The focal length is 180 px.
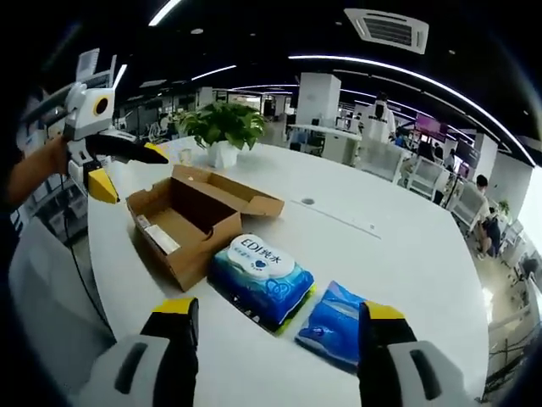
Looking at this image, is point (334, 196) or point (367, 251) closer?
point (367, 251)

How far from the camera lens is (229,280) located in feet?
0.849

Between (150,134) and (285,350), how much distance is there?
6079mm

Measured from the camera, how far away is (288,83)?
4.852 metres

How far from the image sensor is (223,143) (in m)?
0.688

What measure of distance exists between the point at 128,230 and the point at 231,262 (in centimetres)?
36.1

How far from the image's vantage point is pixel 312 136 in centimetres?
397.9

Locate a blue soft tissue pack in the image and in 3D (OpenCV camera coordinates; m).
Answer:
(334, 322), at (0.071, 0.130, 0.189)

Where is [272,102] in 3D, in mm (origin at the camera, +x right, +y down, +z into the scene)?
(-227, -4239, 5489)

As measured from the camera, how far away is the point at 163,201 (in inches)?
17.17

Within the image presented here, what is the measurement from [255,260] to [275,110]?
673.9cm

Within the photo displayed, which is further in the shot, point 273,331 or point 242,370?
point 273,331

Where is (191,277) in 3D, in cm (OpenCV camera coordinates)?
(-14.5, 9.8, 26.2)

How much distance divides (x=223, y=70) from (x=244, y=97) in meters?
1.423

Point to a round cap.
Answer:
(308, 202)

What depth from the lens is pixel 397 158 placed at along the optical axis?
1.549 m

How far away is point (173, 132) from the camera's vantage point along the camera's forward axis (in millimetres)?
4685

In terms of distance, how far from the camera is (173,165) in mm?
783

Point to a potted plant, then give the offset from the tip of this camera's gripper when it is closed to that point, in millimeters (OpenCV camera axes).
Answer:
(222,127), offset (-238, -424, 500)

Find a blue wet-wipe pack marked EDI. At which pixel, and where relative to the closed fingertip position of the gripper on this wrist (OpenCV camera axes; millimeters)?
(258, 270), offset (-38, 15, 109)

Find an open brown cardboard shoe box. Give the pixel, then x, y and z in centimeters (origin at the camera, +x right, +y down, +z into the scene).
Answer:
(196, 219), at (-20.2, 0.1, 41.1)

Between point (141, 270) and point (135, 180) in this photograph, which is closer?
point (141, 270)
